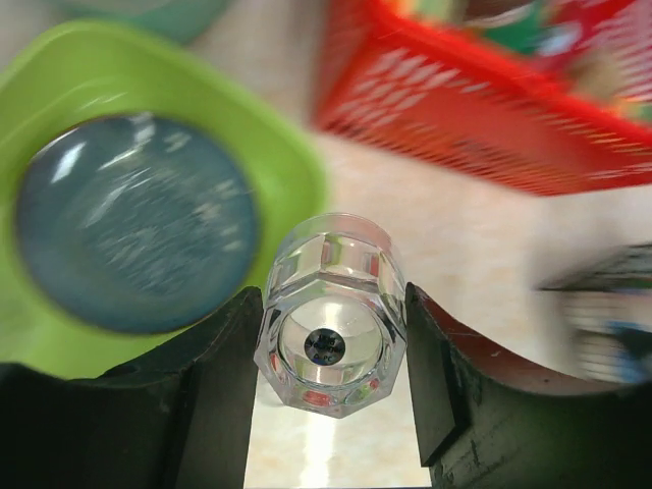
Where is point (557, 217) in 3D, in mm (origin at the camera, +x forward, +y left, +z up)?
(596, -342, 42)

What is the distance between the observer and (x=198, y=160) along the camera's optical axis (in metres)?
0.40

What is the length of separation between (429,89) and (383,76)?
0.04 meters

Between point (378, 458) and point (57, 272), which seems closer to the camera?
point (57, 272)

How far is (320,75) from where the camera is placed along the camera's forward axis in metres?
0.46

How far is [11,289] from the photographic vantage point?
0.35 meters

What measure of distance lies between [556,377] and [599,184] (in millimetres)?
533

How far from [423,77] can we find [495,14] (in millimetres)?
162

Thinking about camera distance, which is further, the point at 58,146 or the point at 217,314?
the point at 58,146

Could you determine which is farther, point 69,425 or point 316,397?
point 316,397

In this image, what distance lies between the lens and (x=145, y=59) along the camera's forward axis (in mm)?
354

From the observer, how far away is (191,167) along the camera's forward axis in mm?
397

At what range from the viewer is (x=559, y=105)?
0.30 meters

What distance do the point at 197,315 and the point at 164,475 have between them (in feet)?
1.05

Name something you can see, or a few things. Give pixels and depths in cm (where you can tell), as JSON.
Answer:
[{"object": "lime-green tray", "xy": [295, 173], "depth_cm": 40.1}, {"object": "clear faceted glass", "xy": [331, 326]}]

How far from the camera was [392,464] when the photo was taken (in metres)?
0.46

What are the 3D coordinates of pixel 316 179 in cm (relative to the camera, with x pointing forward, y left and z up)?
(38.2, 1.4, 6.3)

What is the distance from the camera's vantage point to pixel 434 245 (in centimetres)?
51.3
